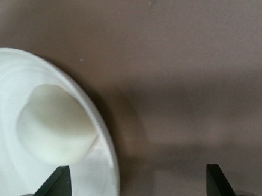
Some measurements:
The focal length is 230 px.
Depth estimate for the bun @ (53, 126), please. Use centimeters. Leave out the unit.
19.0
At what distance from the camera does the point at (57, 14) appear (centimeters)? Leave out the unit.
19.2
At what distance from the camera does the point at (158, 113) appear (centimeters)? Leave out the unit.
16.9
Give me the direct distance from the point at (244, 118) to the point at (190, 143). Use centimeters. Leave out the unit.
4.1
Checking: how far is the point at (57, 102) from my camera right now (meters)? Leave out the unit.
0.196
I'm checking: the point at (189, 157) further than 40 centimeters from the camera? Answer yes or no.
no
